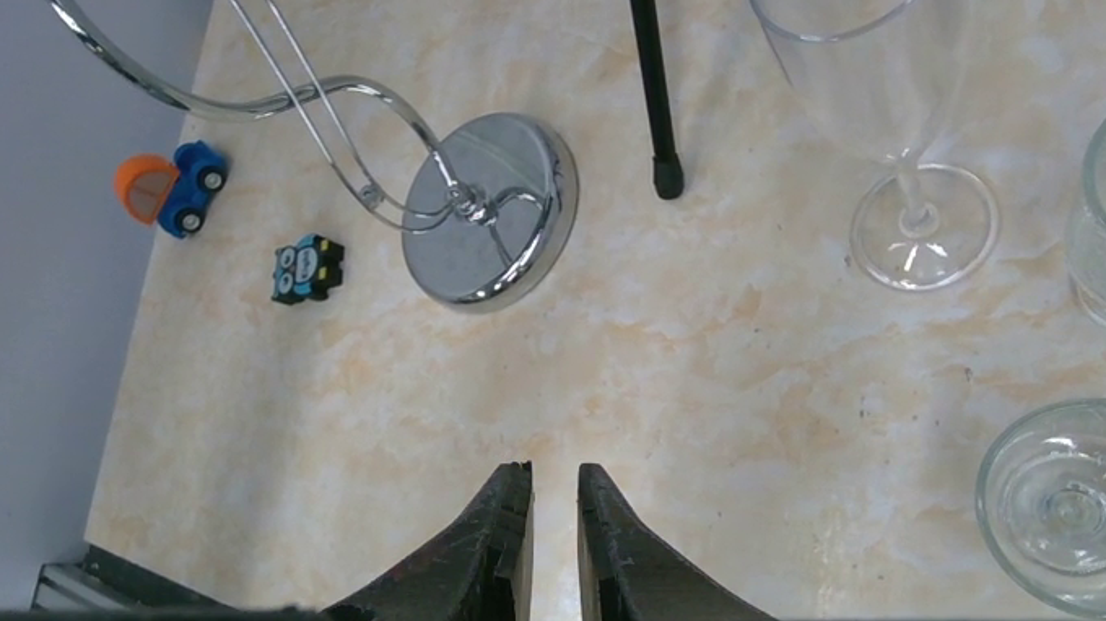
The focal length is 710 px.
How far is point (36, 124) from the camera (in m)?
0.712
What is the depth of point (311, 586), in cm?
54.4
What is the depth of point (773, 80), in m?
0.419
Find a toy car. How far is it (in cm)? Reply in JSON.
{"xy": [165, 191], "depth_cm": 68.9}
